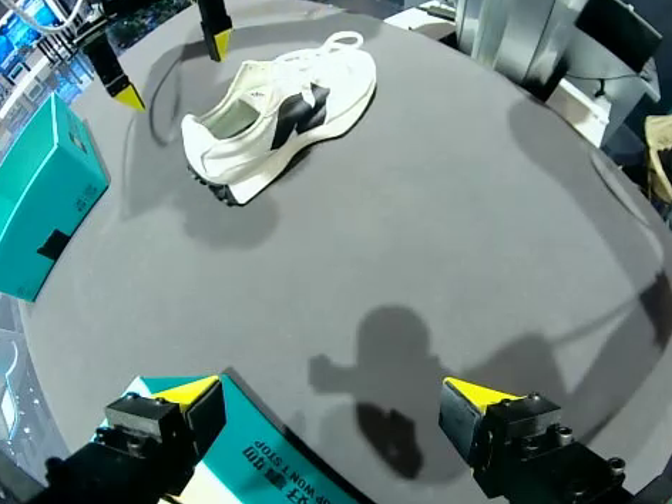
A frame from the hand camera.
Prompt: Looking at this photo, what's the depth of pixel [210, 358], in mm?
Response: Estimated at 300 mm.

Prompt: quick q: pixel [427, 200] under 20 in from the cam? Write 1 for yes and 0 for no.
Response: 1

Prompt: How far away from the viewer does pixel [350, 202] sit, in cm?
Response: It's roughly 34 cm from the lens.

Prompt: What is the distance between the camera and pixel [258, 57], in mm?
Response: I'd say 475 mm.

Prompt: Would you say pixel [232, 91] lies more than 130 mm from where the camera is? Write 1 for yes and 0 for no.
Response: 1

